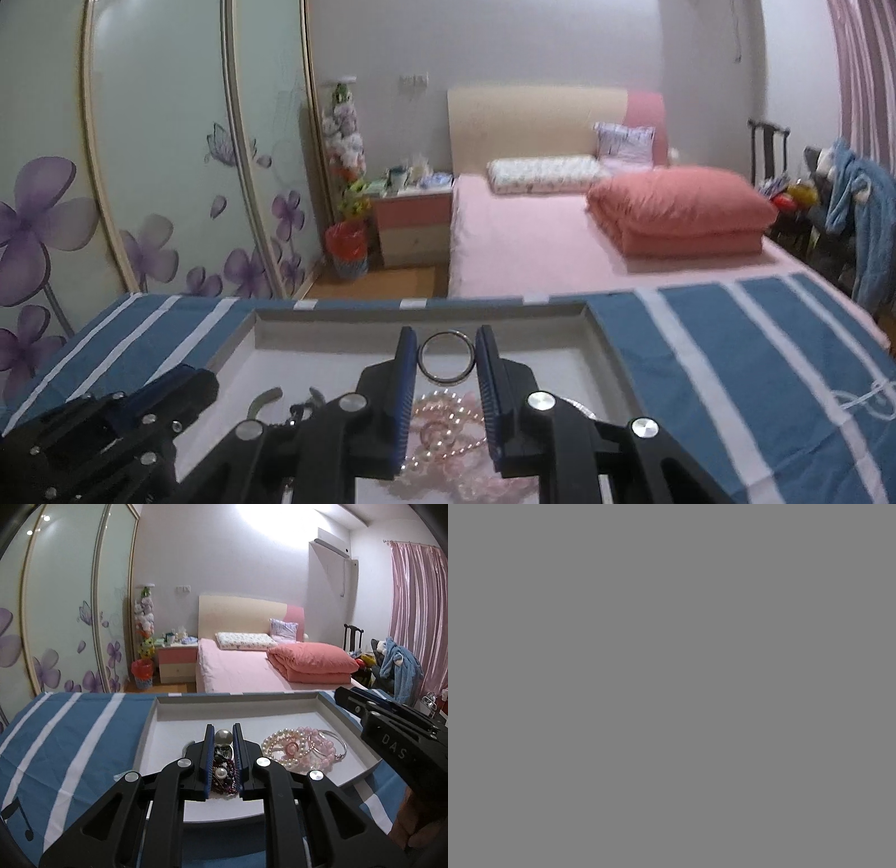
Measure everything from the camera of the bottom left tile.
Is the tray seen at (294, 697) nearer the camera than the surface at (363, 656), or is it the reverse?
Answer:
The tray seen at (294, 697).
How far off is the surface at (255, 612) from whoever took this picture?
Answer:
208.4 cm.
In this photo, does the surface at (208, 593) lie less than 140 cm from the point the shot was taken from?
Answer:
No.
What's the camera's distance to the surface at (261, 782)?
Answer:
6.9 cm.
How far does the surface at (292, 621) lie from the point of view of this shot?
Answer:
219.2 cm.
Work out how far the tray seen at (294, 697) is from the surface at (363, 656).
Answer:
229.0 cm.
